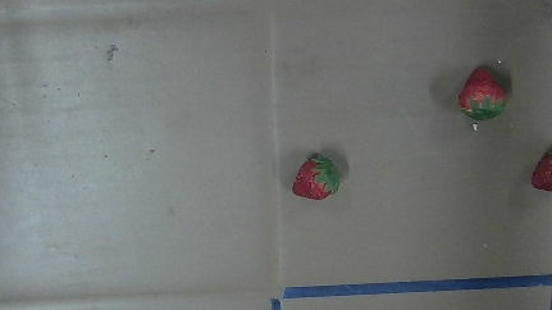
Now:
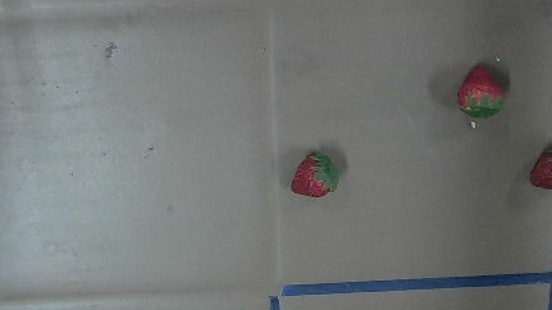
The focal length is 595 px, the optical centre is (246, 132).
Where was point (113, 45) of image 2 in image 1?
[114, 47]
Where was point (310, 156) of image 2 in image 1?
[311, 159]
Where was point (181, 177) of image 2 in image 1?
[182, 179]
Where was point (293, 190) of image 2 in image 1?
[295, 192]
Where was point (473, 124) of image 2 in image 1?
[474, 126]
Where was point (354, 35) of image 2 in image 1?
[355, 37]
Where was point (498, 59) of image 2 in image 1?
[500, 61]
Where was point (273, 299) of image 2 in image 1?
[274, 301]
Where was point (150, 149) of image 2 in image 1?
[151, 151]
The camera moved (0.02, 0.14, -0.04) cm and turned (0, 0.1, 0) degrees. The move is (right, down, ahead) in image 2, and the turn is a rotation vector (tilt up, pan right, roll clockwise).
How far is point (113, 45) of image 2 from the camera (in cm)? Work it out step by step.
Same point in image 1: (114, 47)
Lens distortion: small
Without the rotation = (114, 47) rotated by (0, -0.1, 0) degrees = (113, 47)
Disparity in y = 47 - 45 = 2 px, too small to triangulate
Estimated depth ≈ 44.6 cm
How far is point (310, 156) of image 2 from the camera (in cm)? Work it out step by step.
Same point in image 1: (311, 159)
Lens distortion: small
Without the rotation = (311, 159) rotated by (0, -0.1, 0) degrees = (310, 159)
Disparity in y = 159 - 156 = 3 px, too small to triangulate
Estimated depth ≈ 46.0 cm
